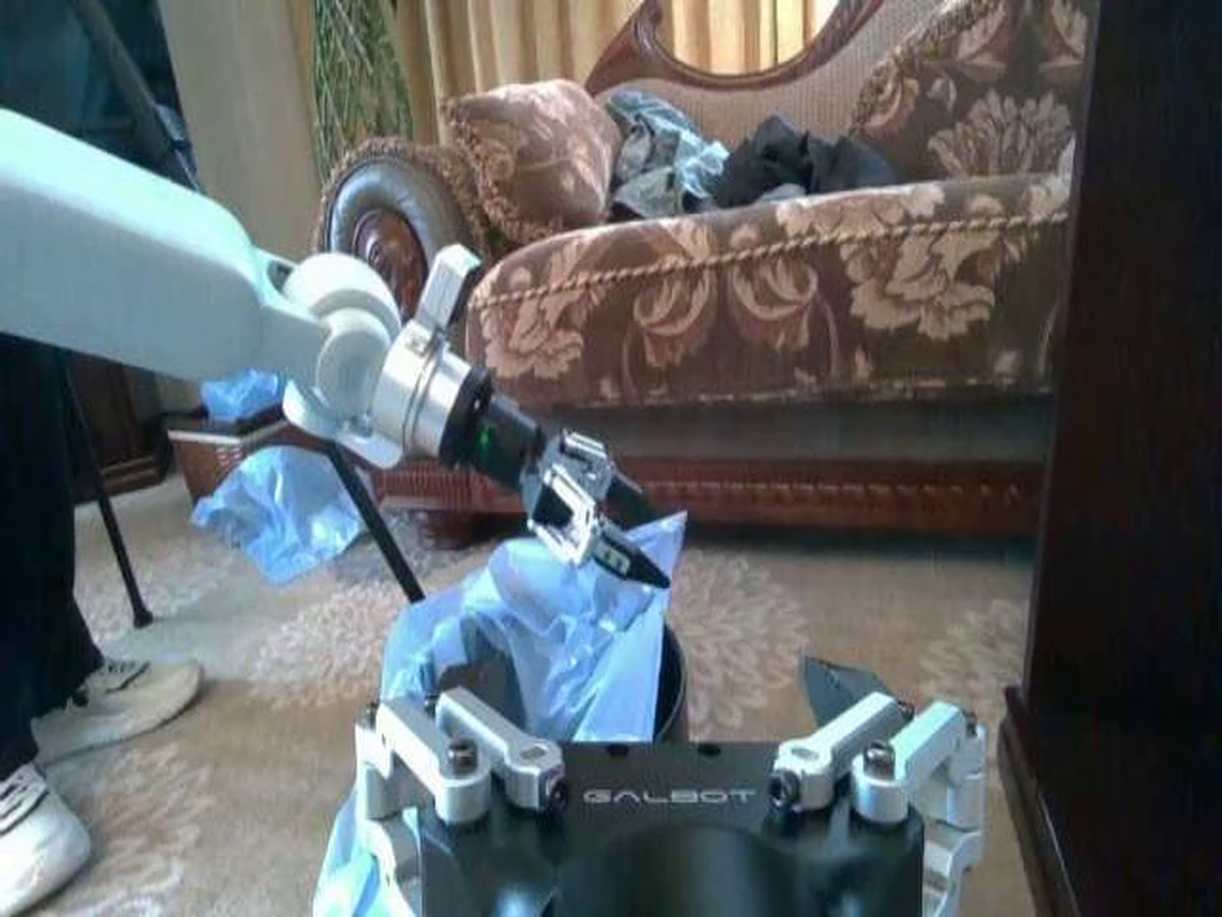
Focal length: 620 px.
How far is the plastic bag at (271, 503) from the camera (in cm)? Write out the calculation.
Real size ~ 29.8 cm
Endpoints: (237, 466), (324, 560)
Size in pixels = sqrt((324 - 237)**2 + (560 - 466)**2) = 128 px
Depth = focal length * real size / size in pixels = 620 * 29.8 / 128 = 144.3 cm
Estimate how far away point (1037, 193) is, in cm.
83.3
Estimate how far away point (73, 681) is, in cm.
90.5
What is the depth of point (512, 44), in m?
2.555
